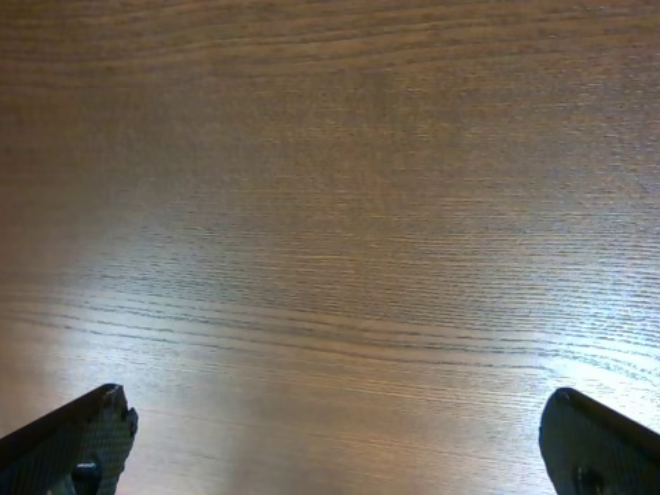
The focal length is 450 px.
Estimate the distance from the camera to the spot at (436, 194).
23.0 centimeters

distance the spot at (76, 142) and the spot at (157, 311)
11.8 centimeters

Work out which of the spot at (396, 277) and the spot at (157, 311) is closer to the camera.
the spot at (396, 277)

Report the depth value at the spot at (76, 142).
26.7 centimeters

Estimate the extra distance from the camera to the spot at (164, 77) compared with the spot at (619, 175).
3.2 centimeters

